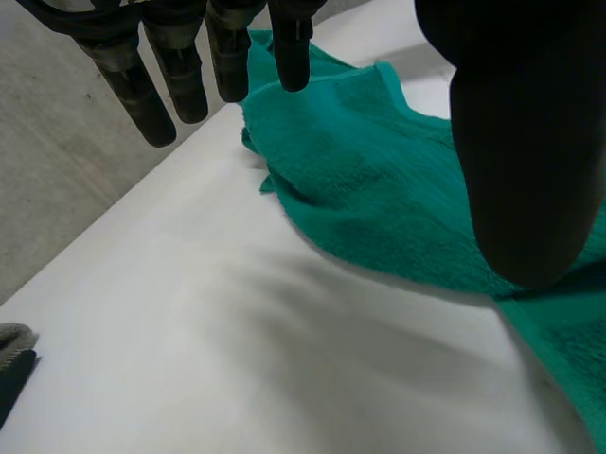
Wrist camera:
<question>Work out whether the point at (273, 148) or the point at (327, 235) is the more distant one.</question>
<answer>The point at (273, 148).</answer>
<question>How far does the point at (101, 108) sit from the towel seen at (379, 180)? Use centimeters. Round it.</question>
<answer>55 centimeters.</answer>
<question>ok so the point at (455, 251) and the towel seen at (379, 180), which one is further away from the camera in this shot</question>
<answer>The towel seen at (379, 180).</answer>
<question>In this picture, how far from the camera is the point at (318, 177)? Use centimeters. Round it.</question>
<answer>26 centimeters.</answer>
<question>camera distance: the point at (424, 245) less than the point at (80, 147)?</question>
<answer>Yep.</answer>
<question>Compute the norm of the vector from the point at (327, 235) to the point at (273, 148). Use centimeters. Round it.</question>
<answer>9 centimeters.</answer>
